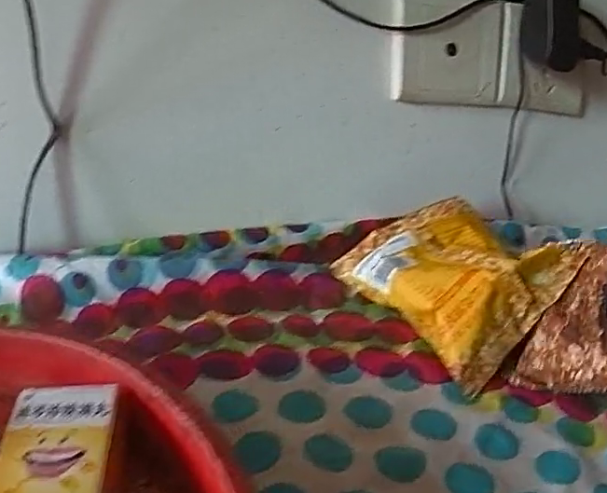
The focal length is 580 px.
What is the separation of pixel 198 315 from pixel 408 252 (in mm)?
143

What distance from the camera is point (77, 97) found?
371 mm

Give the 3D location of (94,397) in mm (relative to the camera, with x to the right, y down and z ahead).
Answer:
(-96, 67, 243)

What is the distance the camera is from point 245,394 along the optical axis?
29.7cm

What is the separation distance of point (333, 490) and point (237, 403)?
76 millimetres

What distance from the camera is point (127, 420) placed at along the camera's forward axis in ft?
0.821

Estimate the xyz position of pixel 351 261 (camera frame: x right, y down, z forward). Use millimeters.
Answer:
(33, 10, 398)

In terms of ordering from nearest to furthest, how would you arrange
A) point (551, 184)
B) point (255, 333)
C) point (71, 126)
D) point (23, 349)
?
point (23, 349) < point (255, 333) < point (71, 126) < point (551, 184)

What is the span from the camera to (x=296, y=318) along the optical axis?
0.364 metres

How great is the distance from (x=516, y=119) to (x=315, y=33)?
17.9cm

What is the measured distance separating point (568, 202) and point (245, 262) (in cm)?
31.0

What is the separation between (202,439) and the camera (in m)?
0.214

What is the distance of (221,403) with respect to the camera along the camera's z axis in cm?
28.9

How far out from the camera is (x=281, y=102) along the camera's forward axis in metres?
0.405

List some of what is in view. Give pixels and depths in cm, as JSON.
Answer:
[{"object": "plugged charger", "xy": [544, 28], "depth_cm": 36.9}]

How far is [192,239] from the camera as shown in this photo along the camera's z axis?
41.4 centimetres

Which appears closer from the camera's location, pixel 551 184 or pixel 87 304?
pixel 87 304

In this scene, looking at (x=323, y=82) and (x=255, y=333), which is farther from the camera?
(x=323, y=82)
